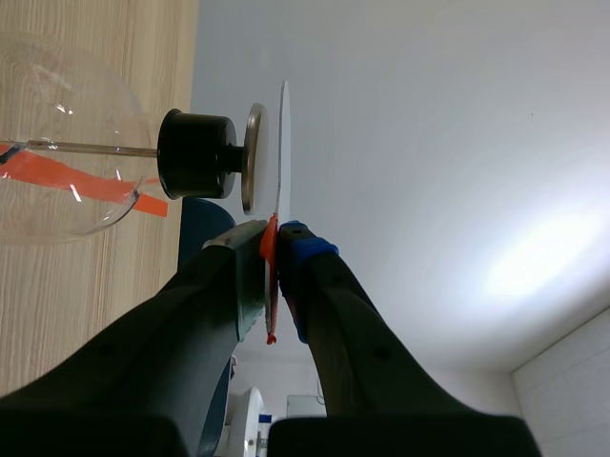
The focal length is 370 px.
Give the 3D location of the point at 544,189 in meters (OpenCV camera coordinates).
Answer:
(0.862, -0.134, 1.362)

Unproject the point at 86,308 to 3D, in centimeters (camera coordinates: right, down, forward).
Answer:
(-18.5, 6.8, 30.4)

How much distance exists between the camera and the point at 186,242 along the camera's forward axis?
569 mm

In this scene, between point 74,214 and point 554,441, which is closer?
point 74,214

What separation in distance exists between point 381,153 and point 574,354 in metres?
1.78

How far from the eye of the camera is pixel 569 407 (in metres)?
2.07

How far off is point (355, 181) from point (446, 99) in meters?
0.41

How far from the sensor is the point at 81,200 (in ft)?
0.51

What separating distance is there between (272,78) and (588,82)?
0.92 meters

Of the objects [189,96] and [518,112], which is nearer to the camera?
[189,96]

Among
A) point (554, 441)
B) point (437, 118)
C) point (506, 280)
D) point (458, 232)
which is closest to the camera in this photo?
point (437, 118)

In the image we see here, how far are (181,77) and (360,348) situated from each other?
0.54 metres

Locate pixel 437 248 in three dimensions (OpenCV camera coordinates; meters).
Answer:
(0.549, 0.095, 1.622)

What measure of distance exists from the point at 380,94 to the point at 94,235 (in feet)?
3.19

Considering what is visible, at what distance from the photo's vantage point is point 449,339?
2245mm

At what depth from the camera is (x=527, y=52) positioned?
1.01 metres

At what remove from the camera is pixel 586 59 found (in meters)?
1.02

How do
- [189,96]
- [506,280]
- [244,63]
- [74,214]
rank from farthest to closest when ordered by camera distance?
1. [506,280]
2. [244,63]
3. [189,96]
4. [74,214]

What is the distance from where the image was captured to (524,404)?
2.40m

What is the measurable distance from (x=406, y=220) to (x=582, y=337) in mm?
1407

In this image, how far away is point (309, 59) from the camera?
3.405 ft

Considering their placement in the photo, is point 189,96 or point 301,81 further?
point 301,81

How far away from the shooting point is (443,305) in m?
1.96
